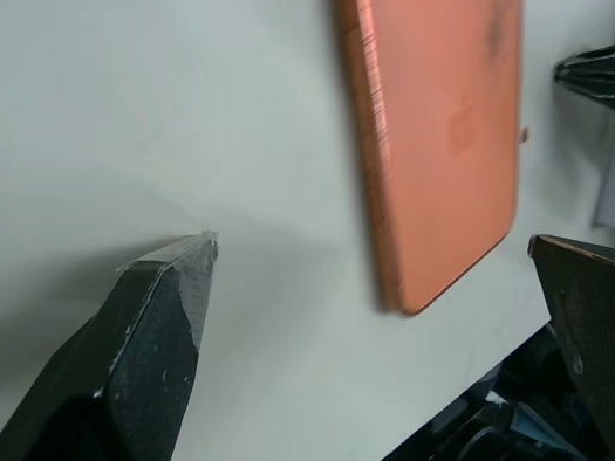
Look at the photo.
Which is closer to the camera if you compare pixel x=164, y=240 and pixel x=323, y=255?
Pixel x=164, y=240.

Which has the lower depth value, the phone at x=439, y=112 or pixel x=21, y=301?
Pixel x=21, y=301.

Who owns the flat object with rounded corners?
Can't tell from the photo.

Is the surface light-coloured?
Yes, it's whitish.

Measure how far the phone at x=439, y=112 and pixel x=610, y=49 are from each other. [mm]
108 mm.

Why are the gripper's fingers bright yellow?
They aren't; they're black.

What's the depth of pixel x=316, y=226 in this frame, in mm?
126 mm.

